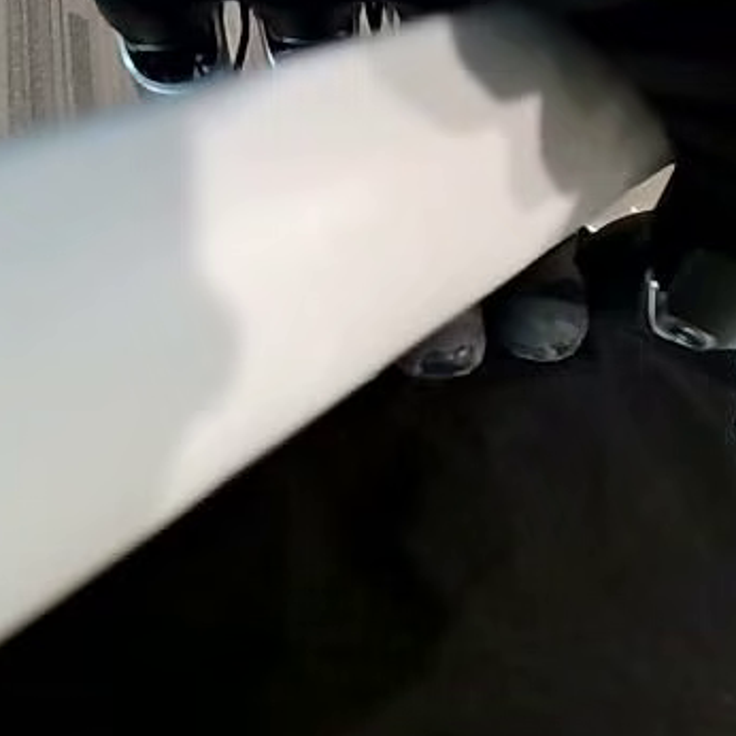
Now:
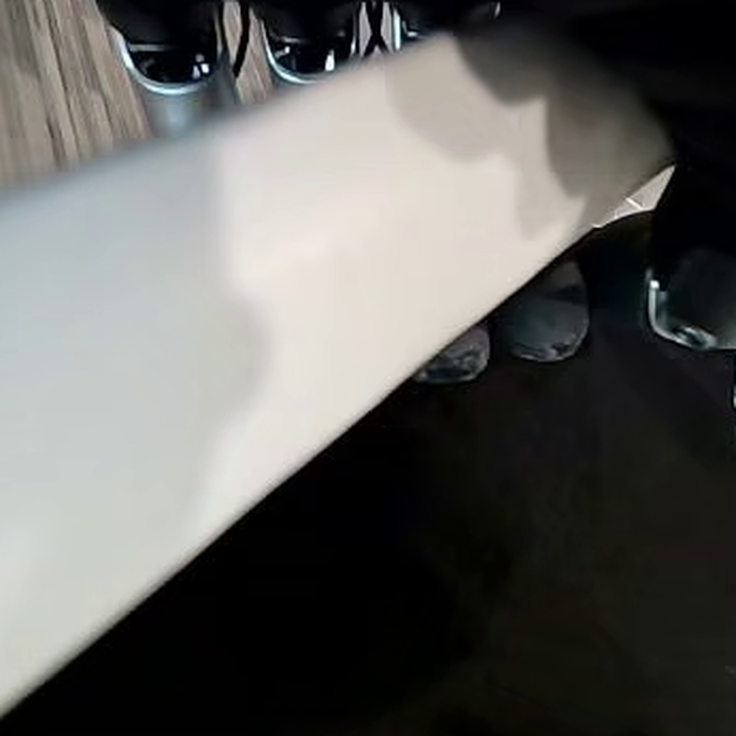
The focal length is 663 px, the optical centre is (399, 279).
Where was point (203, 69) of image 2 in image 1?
on the gripper
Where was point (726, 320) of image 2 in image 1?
on the gripper
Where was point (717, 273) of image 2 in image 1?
on the gripper
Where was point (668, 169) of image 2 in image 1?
on the gripper
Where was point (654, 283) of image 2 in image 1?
on the gripper
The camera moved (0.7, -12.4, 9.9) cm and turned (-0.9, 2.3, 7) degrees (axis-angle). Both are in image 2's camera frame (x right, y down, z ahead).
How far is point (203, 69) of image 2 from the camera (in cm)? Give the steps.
Same point in image 1: it moves with the camera, so can't triangulate
Depth by eye ≈ 10.5 cm
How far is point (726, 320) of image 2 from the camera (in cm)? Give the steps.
Same point in image 1: it moves with the camera, so can't triangulate
Depth by eye ≈ 9.4 cm
